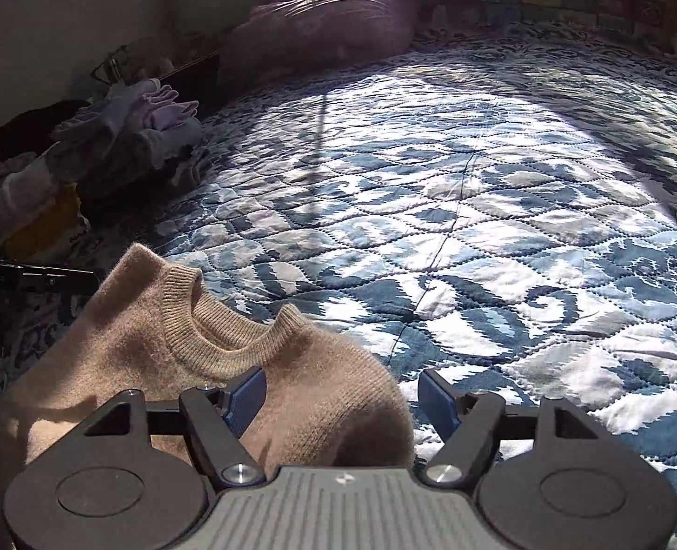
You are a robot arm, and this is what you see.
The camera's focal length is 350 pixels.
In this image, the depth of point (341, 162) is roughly forty centimetres.
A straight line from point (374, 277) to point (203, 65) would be one hundred sixty centimetres long.
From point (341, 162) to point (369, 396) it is thirty-two centimetres.
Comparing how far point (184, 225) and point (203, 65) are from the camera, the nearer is point (184, 225).
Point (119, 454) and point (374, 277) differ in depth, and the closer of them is point (119, 454).
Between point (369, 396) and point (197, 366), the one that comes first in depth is point (369, 396).
